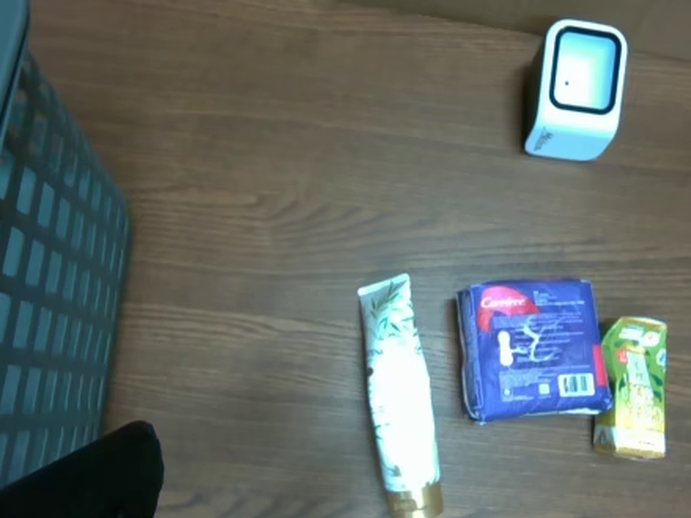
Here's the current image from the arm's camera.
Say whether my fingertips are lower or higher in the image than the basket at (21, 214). In the image, the fingertips appear lower than the basket at (21, 214).
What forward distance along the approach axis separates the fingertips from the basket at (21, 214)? 0.194m or so.
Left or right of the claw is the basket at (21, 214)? Left, that's it.
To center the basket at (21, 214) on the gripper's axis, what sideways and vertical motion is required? Move the gripper 0.222m to the left and 0.024m down.
